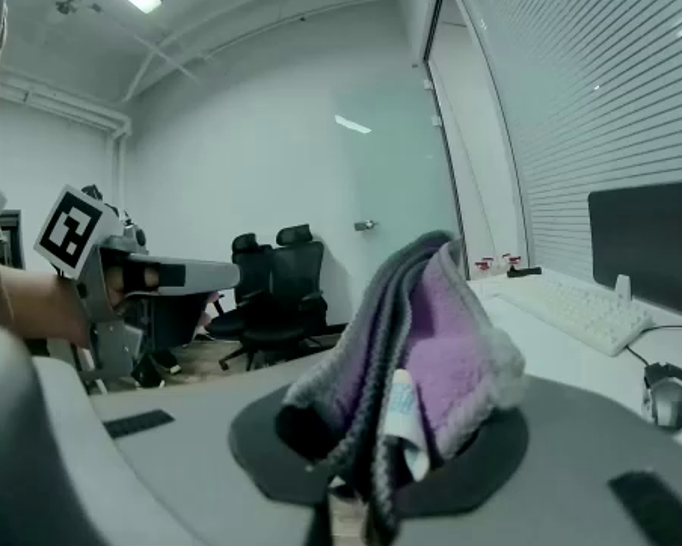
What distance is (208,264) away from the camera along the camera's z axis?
0.182m

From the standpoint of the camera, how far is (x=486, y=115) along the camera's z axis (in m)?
1.633

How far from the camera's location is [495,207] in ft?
5.973

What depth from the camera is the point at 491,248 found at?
1902mm

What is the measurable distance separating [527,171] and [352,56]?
207.9cm

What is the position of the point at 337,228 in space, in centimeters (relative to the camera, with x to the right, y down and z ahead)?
(-4.0, -40.4, 206.4)

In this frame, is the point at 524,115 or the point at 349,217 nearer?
the point at 524,115

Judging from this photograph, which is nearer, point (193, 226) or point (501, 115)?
point (501, 115)

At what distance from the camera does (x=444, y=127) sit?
1.518 meters

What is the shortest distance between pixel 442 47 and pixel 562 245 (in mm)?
2509

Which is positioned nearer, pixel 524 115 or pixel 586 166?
pixel 586 166

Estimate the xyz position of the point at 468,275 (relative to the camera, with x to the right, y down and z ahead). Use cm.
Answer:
(111.2, 4.6, 182.2)

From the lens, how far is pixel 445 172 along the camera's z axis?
1.618 metres

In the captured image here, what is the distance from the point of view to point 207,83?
79.04 inches

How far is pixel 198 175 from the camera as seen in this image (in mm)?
2245

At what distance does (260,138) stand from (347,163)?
0.966m

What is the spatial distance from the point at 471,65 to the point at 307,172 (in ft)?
6.859

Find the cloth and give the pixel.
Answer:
(426, 326)
